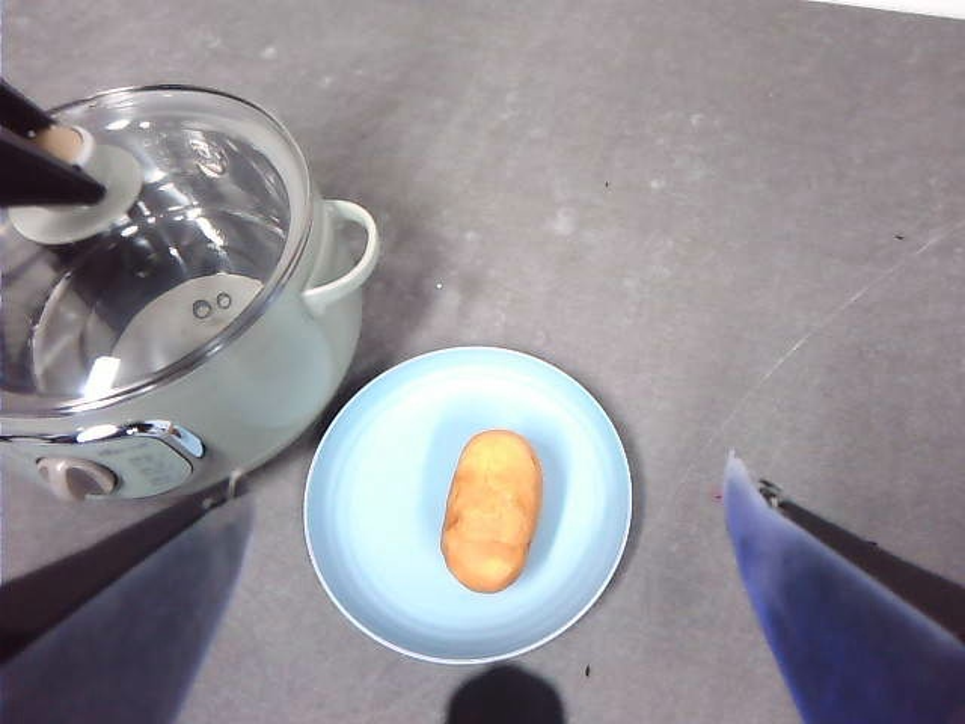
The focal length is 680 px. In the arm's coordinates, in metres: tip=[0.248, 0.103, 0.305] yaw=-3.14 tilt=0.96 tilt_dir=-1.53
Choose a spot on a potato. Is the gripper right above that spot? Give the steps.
Potato: pixel (493, 504)
Spot straight below the gripper: (510, 703)
Error right in the picture: about -0.009 m
Error up in the picture: about 0.091 m
Picture right, in the arm's axes = (cos(yaw), sin(yaw)) = (cos(-3.14), sin(-3.14)) = (-1.000, -0.002)
Picture up, in the arm's axes = (-sin(yaw), cos(yaw)) = (0.002, -1.000)
Move = error right * picture right + error up * picture up = -0.009 * (-1.000, -0.002) + 0.091 * (0.002, -1.000) = (0.009, -0.091) m
New position = tip + move = (0.248, 0.103) + (0.009, -0.091) = (0.257, 0.012) m
Length of the move = sqrt(0.009^2 + (-0.091)^2) = 0.091 m
Lined up (within 0.02 m)? 0.091 >= 0.02, so no
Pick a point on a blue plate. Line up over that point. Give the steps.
Blue plate: pixel (380, 475)
Spot straight below the gripper: (510, 703)
Error right in the picture: about -0.084 m
Error up in the picture: about 0.131 m
Picture right, in the arm's axes = (cos(yaw), sin(yaw)) = (cos(-3.14), sin(-3.14)) = (-1.000, -0.002)
Picture up, in the arm's axes = (-sin(yaw), cos(yaw)) = (0.002, -1.000)
Move = error right * picture right + error up * picture up = -0.084 * (-1.000, -0.002) + 0.131 * (0.002, -1.000) = (0.084, -0.131) m
New position = tip + move = (0.248, 0.103) + (0.084, -0.131) = (0.332, -0.028) m
Length of the move = sqrt(0.084^2 + (-0.131)^2) = 0.156 m
Lined up before the move (within 0.02 m)? 0.156 >= 0.02, so no
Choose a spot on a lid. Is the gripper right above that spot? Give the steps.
Lid: pixel (128, 287)
Spot straight below the gripper: (510, 703)
Error right in the picture: about -0.270 m
Error up in the picture: about 0.258 m
Picture right, in the arm's axes = (cos(yaw), sin(yaw)) = (cos(-3.14), sin(-3.14)) = (-1.000, -0.002)
Picture up, in the arm's axes = (-sin(yaw), cos(yaw)) = (0.002, -1.000)
Move = error right * picture right + error up * picture up = -0.270 * (-1.000, -0.002) + 0.258 * (0.002, -1.000) = (0.271, -0.257) m
New position = tip + move = (0.248, 0.103) + (0.271, -0.257) = (0.519, -0.154) m
Length of the move = sqrt(0.271^2 + (-0.257)^2) = 0.373 m
Lined up (within 0.02 m)? 0.373 >= 0.02, so no
